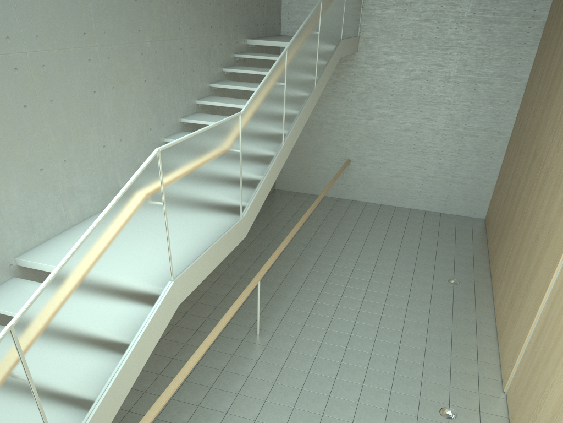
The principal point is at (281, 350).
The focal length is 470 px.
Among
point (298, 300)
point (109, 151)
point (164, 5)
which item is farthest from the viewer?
point (298, 300)

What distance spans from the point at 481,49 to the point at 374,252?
13.5 ft

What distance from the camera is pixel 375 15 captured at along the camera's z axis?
8559 mm

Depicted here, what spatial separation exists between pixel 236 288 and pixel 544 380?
14.3 ft

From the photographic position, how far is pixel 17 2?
3.65m

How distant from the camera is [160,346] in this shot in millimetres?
5824

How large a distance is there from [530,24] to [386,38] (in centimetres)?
242

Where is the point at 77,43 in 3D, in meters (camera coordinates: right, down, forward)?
(-1.88, -2.84, 4.32)

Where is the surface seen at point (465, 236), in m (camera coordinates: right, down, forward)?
(3.59, -2.24, 9.12)

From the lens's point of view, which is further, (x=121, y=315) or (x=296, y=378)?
(x=296, y=378)

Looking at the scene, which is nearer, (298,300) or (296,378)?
(296,378)

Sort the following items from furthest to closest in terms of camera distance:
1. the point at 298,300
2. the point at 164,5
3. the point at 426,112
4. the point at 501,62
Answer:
the point at 426,112 → the point at 501,62 → the point at 298,300 → the point at 164,5

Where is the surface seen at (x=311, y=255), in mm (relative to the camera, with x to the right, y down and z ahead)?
(521, -1663, 8127)

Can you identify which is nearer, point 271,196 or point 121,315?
point 121,315

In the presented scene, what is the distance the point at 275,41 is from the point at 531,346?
21.0 feet

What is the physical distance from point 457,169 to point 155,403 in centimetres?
851

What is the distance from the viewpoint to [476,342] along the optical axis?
6.19 m

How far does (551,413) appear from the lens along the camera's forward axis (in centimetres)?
377

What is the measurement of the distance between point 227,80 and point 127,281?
18.6ft

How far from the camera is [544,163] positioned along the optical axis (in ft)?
19.2

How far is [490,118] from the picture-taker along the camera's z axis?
8910mm

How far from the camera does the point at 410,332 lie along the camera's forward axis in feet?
20.7

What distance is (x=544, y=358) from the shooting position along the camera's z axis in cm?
433
